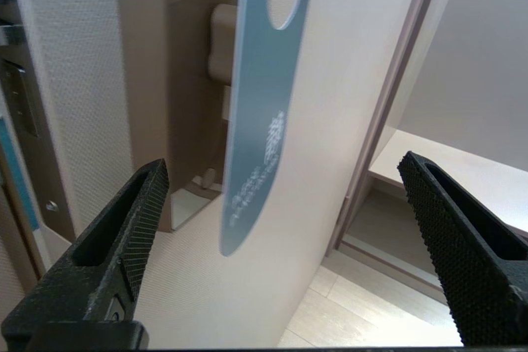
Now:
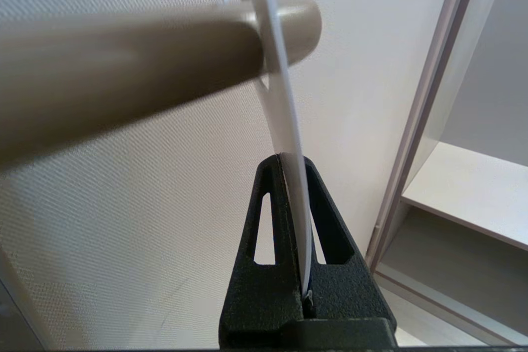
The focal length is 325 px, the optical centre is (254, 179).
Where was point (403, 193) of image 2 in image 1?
[370, 168]
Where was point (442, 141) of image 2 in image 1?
[399, 129]
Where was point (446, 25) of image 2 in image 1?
[414, 19]
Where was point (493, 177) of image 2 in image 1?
[439, 158]
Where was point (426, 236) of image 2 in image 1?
[382, 212]
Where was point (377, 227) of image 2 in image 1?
[347, 197]
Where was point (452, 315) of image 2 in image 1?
[404, 275]
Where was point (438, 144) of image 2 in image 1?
[396, 131]
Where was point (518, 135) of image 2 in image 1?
[459, 124]
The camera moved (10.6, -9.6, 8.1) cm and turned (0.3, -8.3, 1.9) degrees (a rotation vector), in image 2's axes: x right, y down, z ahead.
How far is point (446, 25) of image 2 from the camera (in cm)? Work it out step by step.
In image 1: (414, 19)
Lens distortion: small
Without the rotation = (414, 19) rotated by (-0.3, 8.3, -1.9) degrees = (471, 1)
Disparity in x = 471 - 446 = 25 px
Pixels from centre = 471 - 254 = 217 px
Depth = (focal length * move right - pixels from centre * move ahead) / disparity = (325 * 10.6 - 217 * 8.1) / 25 = (3445 - 1757.7) / 25 = 1687.3 / 25 = 67.5 cm
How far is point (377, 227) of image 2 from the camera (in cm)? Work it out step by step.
In image 1: (347, 197)
Lens distortion: small
Without the rotation = (347, 197) rotated by (-0.3, 8.3, -1.9) degrees = (401, 196)
Disparity in y = 196 - 227 = -31 px
Pixels from centre = 196 - 179 = 17 px
Depth = (focal length * move down - pixels from centre * move ahead) / disparity = (325 * (-9.6) - 17 * 8.1) / (-31) = (-3120 - 137.7) / (-31) = -3257.7 / (-31) = 105.1 cm
